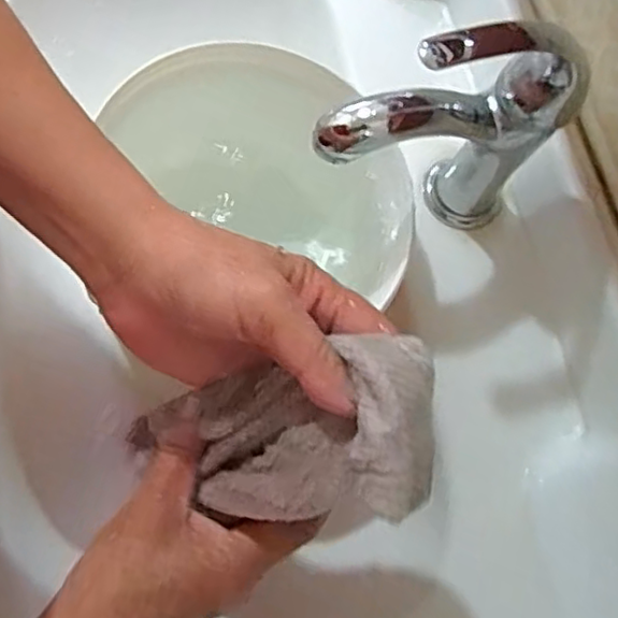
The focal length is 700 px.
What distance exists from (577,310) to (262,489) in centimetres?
29.0

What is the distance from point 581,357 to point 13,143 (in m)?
0.395

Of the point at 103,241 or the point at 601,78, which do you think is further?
the point at 601,78

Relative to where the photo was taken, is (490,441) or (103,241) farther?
(490,441)

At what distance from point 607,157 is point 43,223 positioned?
1.193 ft

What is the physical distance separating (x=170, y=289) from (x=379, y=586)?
30.9cm

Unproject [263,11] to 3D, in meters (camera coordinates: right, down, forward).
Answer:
(-0.041, -0.265, 0.583)

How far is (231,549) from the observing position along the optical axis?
1.098 feet

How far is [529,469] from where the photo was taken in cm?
50.8

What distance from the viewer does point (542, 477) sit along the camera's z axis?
1.655 feet

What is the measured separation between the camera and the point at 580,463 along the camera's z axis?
498mm

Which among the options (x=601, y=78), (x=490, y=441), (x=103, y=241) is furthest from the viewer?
(x=490, y=441)

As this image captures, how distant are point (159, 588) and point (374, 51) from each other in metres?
0.440

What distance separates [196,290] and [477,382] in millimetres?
308

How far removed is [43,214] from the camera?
11.11 inches

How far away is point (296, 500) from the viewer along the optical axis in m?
0.297

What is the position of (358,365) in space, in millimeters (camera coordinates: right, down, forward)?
(16, 18, 269)

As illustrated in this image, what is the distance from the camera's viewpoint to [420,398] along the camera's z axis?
0.910 ft

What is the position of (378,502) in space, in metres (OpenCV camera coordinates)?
(0.022, 0.064, 0.263)

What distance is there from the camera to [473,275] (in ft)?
1.745

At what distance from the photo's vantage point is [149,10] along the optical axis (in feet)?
1.914

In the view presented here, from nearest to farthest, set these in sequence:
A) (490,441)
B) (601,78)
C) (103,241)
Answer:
(103,241), (601,78), (490,441)
